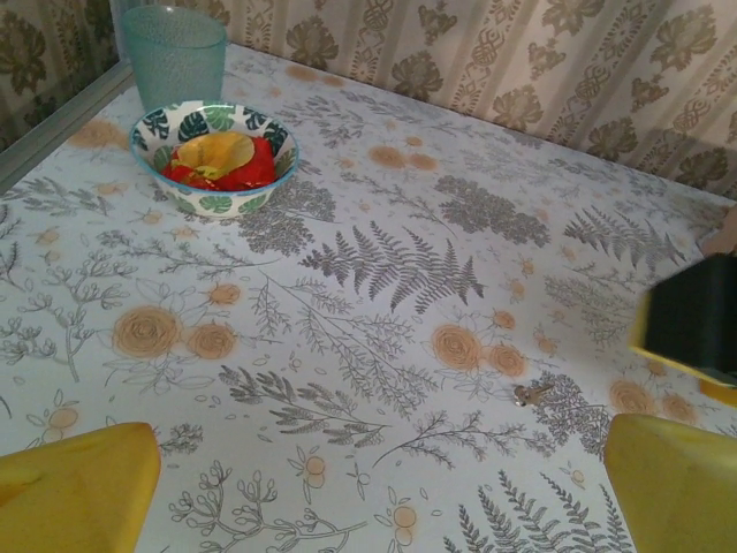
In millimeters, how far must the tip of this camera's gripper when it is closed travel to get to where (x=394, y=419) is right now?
205

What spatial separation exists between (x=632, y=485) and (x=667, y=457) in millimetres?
14

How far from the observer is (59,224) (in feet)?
1.063

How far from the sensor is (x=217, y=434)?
0.842 feet

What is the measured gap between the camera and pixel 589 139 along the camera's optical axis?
61.8 cm

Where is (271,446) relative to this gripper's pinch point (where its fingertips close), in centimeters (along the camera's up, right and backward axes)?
(-6.4, -6.1, -16.6)

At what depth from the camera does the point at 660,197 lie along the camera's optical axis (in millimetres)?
589

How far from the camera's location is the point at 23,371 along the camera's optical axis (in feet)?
0.829

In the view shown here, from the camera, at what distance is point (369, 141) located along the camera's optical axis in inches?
19.71

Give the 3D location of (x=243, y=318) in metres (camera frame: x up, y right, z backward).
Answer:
(-0.029, -0.090, -0.311)

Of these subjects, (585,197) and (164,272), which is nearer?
(164,272)

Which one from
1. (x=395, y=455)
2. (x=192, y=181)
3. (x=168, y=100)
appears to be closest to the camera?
(x=395, y=455)

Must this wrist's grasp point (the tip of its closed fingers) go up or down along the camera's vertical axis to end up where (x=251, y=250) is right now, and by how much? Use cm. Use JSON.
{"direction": "up", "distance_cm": 5.5}

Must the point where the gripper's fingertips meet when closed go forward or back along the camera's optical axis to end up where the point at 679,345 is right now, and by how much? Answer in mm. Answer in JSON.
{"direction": "forward", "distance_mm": 116}

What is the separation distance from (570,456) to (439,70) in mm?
478

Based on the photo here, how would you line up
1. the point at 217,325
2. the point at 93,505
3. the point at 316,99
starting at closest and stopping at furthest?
the point at 93,505
the point at 217,325
the point at 316,99

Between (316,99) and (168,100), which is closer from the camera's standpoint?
(168,100)

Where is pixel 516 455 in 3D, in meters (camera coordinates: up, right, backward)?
(-0.118, 0.095, -0.295)

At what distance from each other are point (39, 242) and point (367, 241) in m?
0.243

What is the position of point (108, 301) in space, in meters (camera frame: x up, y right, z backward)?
(-0.016, -0.174, -0.294)

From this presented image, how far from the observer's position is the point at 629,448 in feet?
0.281

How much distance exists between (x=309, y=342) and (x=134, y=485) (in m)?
0.225

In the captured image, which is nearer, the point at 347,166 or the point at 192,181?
the point at 192,181

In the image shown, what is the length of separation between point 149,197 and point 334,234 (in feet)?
0.504

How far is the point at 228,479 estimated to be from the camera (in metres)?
0.243

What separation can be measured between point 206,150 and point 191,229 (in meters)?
0.064

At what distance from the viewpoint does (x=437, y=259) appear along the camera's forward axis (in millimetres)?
399
